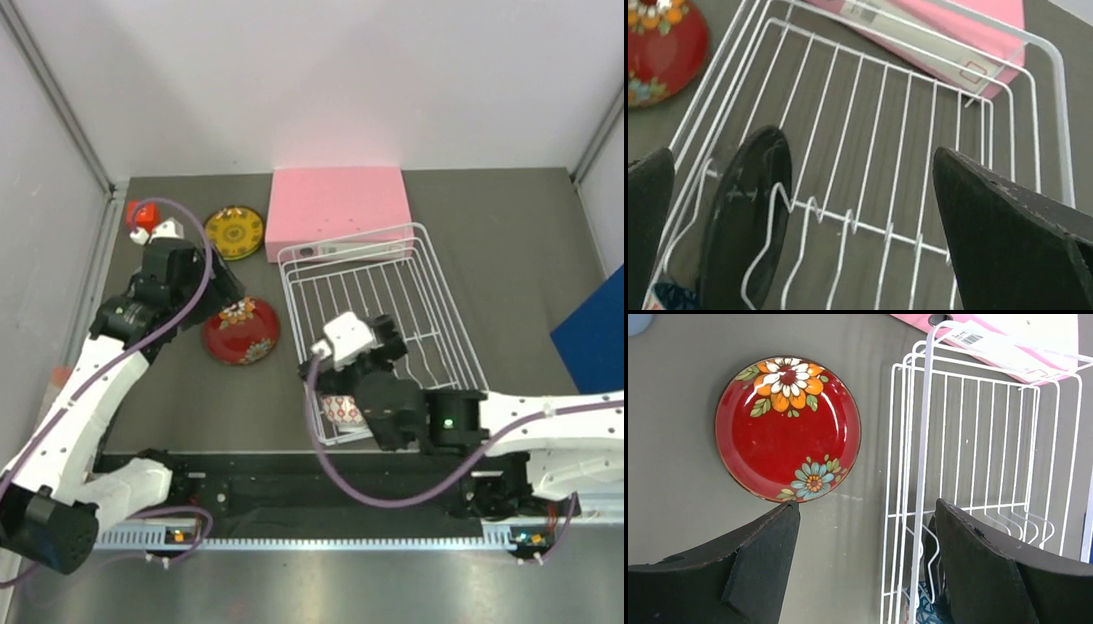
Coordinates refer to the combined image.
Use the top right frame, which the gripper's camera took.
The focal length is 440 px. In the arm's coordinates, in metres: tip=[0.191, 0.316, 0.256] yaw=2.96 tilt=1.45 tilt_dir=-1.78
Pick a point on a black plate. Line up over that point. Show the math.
Black plate: pixel (746, 233)
Where the gripper would land: (738, 255)
Gap right in the image ≈ 0.005 m
Gap up in the image ≈ 0.015 m
Image right, in the arm's axes = (cos(yaw), sin(yaw)) = (cos(2.96), sin(2.96)) = (-0.984, 0.181)
Image up, in the arm's axes = (-sin(yaw), cos(yaw)) = (-0.181, -0.984)
Move = gap right × image right + gap up × image up = 0.005 × (-0.984, 0.181) + 0.015 × (-0.181, -0.984) = (-0.008, -0.014) m
Target = tip + move = (0.191, 0.316) + (-0.008, -0.014) = (0.183, 0.302) m
Distance to move = √((-0.008)² + (-0.014)²) = 0.016 m
Lined up before the move (within 0.02 m)? 0.016 < 0.02, so yes
